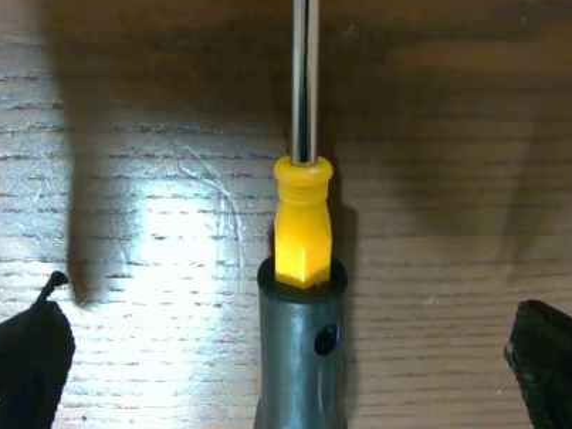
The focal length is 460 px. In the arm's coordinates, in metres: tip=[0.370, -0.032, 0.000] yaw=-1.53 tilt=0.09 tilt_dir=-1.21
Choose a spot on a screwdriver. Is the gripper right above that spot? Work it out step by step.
Screwdriver: at (301, 279)
Where the gripper would land: (285, 340)
Error right in the picture ≈ 0.004 m
Error up in the picture ≈ 0.016 m
Picture right, in the arm's axes = (cos(yaw), sin(yaw)) = (cos(-1.53), sin(-1.53)) = (0.041, -0.999)
Picture up, in the arm's axes = (-sin(yaw), cos(yaw)) = (0.999, 0.041)
Move = error right * picture right + error up * picture up = 0.004 * (0.041, -0.999) + 0.016 * (0.999, 0.041) = (0.016, -0.003) m
Goal = tip + move = (0.370, -0.032) + (0.016, -0.003) = (0.386, -0.035) m
Distance to move = sqrt(0.016^2 + (-0.003)^2) = 0.016 m
Lined up (within 0.02 m)? 0.016 < 0.02, so yes
